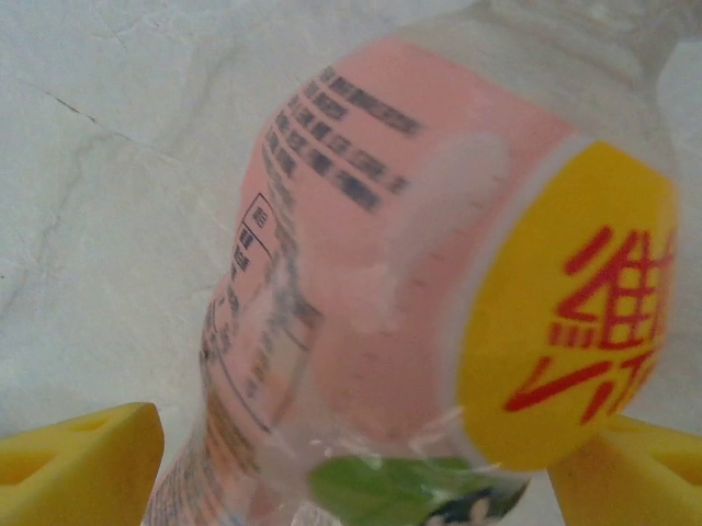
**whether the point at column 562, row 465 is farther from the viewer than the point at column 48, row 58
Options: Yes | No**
No

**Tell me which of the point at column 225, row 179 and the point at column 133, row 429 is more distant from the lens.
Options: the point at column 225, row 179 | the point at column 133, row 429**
the point at column 225, row 179

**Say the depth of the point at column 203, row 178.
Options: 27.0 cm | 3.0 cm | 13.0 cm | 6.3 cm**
13.0 cm

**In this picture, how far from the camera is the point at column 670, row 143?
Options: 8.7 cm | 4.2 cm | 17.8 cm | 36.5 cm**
8.7 cm

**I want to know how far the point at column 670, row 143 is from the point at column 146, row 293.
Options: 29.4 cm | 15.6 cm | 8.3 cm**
15.6 cm

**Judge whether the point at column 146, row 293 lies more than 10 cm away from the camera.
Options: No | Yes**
Yes

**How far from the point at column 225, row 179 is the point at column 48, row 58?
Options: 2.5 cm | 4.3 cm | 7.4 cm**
7.4 cm

